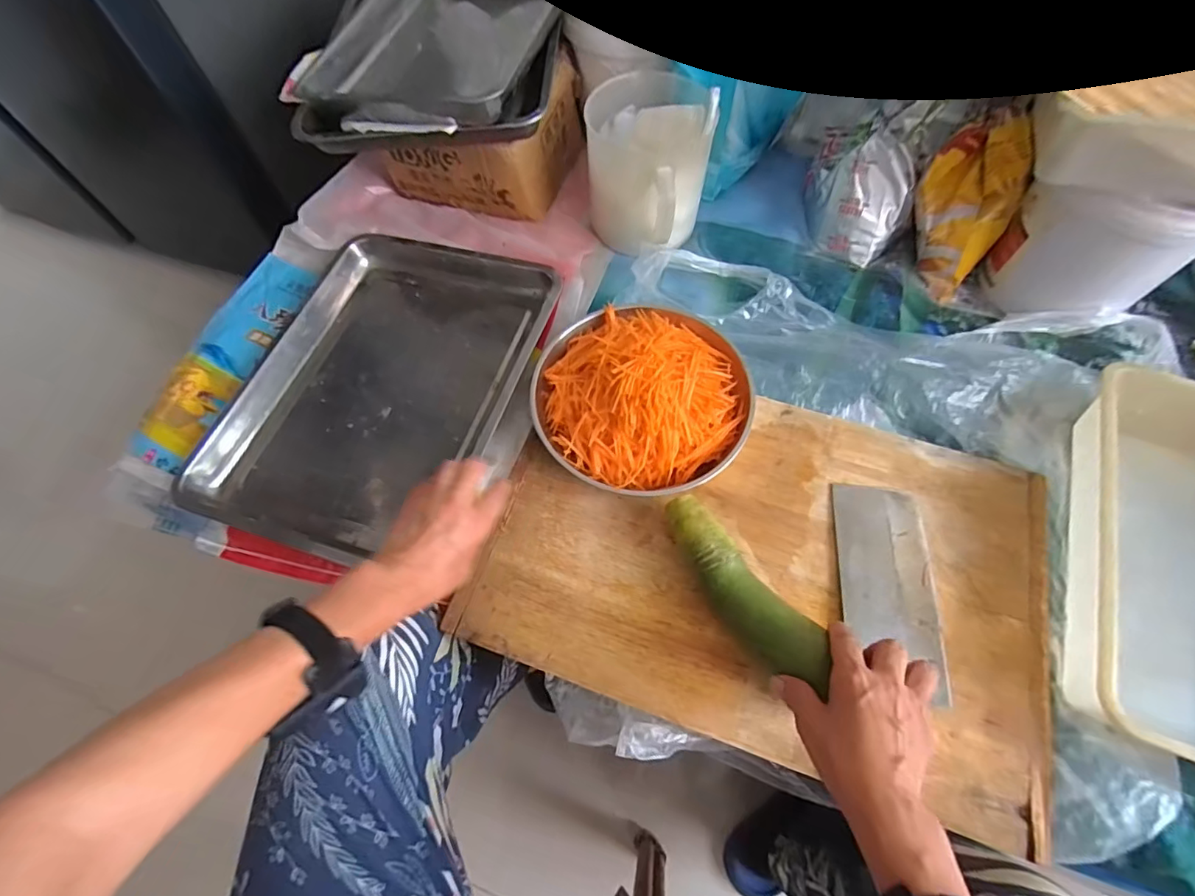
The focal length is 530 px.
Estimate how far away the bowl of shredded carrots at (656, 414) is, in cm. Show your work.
Edge pixels: (530, 404), (754, 405)
Actual size ≈ 25.5 cm
Size in pixels = √((754 − 530)² + (405 − 404)²) = 224 px
Distance from the camera = focal length × actual size ÷ size in pixels = 530 × 25.5 ÷ 224 = 60.3 cm
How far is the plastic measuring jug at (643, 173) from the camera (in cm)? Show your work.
Edge pixels: (641, 69), (641, 253)
Actual size ≈ 24.7 cm
Size in pixels = 253 − 69 = 184 px
Distance from the camera = focal length × actual size ÷ size in pixels = 530 × 24.7 ÷ 184 = 71.1 cm
